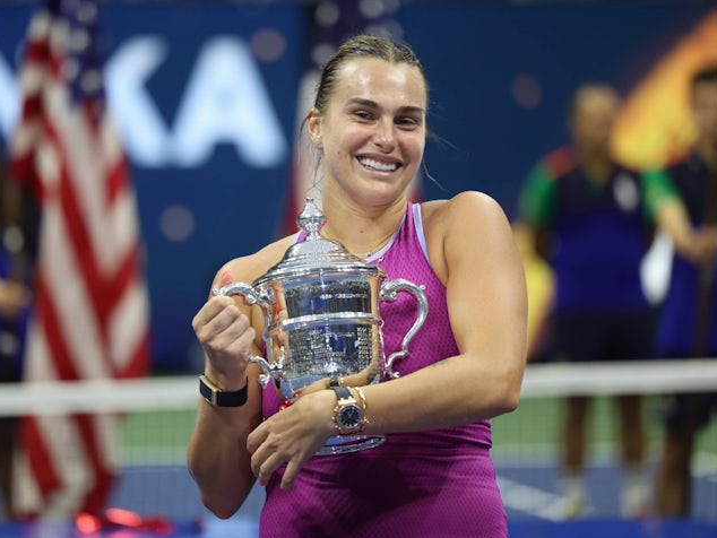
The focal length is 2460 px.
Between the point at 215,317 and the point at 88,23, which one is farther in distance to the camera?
the point at 88,23

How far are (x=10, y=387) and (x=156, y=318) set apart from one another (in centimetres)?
1067

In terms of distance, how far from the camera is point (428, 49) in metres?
20.7

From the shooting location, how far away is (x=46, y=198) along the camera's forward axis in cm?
1182

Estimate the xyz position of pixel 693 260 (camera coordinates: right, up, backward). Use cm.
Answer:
(157, 4, -1152)

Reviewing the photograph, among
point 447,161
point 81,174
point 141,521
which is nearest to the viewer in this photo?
point 141,521

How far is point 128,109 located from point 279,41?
5.47 ft

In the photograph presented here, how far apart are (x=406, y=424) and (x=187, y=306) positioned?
18.6 m

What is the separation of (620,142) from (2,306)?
1018cm

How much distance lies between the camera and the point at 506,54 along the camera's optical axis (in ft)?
69.5

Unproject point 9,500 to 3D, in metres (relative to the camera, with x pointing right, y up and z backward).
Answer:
(-1.58, -1.05, -11.16)

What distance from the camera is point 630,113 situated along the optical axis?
21.0m

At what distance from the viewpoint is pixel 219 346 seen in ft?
11.9

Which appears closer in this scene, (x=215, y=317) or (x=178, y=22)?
(x=215, y=317)

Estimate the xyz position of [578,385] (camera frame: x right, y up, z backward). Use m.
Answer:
(0.91, -0.48, -10.17)

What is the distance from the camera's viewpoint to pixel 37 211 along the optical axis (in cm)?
1190

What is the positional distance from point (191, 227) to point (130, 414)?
3.24 meters

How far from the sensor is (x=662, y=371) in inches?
400

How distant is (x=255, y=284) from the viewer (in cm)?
378

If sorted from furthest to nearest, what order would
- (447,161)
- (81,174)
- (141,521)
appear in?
(447,161) → (81,174) → (141,521)

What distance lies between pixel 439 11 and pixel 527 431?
4.99 metres

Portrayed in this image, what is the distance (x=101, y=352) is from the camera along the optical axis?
11.8m
